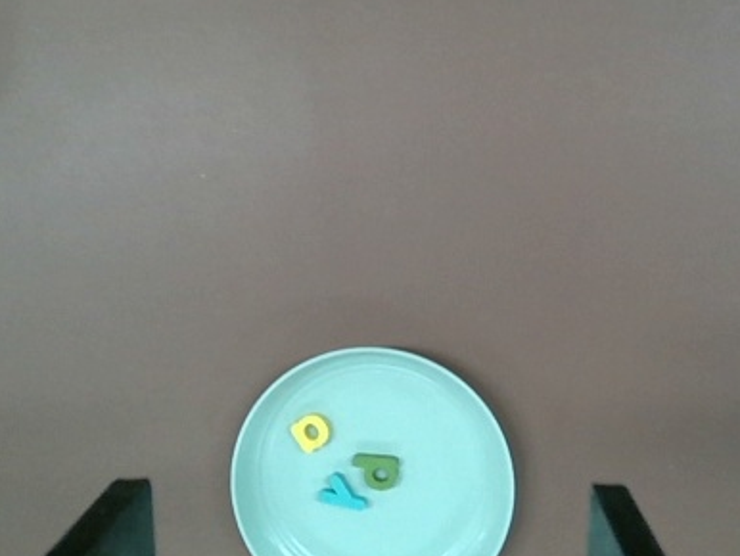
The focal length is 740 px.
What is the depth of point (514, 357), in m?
0.524
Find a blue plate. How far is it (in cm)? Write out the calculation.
Location: (372, 553)
Opposite edges: (232, 486), (512, 486)
Size in pixels = 512 - 232 = 280 px
True size ~ 19.7 cm
Depth = focal length * true size / size in pixels = 740 * 19.7 / 280 = 52.1 cm
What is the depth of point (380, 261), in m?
0.528
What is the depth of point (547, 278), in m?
0.519
